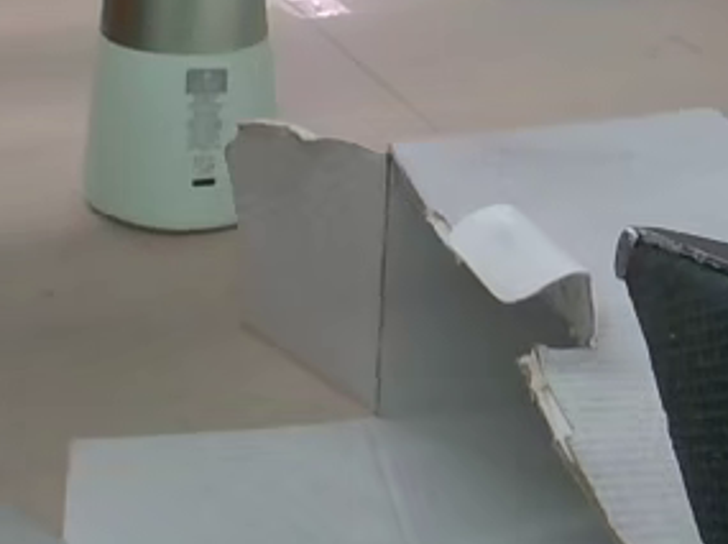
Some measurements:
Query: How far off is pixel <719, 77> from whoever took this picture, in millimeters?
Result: 497mm
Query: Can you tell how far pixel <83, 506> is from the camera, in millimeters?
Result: 243mm
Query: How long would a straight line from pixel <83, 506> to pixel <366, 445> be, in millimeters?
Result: 74mm
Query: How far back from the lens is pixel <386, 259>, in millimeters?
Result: 250mm
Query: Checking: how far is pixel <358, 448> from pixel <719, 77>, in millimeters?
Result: 315mm
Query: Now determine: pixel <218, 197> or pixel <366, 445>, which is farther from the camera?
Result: Pixel <218, 197>
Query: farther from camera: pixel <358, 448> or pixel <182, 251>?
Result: Pixel <182, 251>
